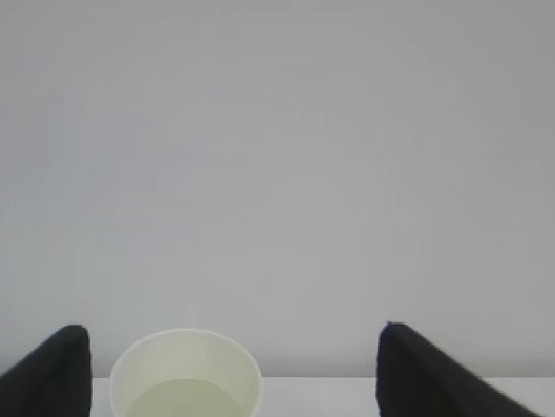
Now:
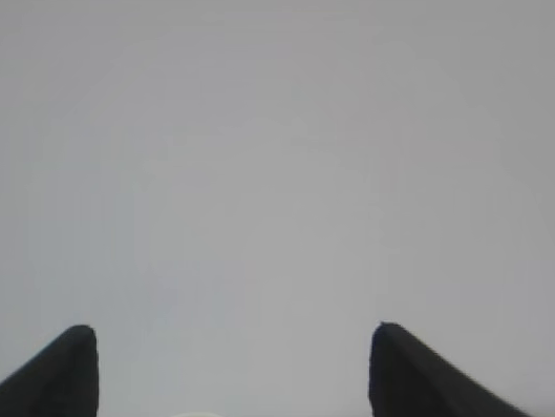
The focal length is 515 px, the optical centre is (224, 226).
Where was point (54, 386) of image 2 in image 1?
on the gripper
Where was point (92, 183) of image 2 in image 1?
[68, 5]
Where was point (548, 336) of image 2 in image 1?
out of view
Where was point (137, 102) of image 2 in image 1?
out of view
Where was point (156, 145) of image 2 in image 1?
out of view
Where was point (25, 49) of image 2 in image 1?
out of view
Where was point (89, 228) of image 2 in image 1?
[63, 75]
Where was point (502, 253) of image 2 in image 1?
out of view
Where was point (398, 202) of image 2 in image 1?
[486, 75]
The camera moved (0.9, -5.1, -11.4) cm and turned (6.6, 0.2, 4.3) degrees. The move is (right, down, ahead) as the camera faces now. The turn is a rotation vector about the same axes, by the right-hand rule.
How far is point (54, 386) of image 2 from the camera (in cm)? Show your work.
In image 1: it moves with the camera, so can't triangulate
Depth by eye ≈ 9.4 cm
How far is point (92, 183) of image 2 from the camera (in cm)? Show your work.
In image 1: (68, 5)
Lens distortion: small
With the camera's turn undone = (68, 5) rotated by (-6.6, -0.2, -4.3) degrees = (59, 84)
Disparity in y = 84 - 183 = -99 px
Pixels from centre = 84 - 226 = -142 px
Depth = (focal length × move down - pixels from centre × move ahead) / disparity = (515 × (-5.1) - (-142) × (-11.4)) / (-99) = (-2626.5 - 1618.8) / (-99) = -4245.3 / (-99) = 42.9 cm
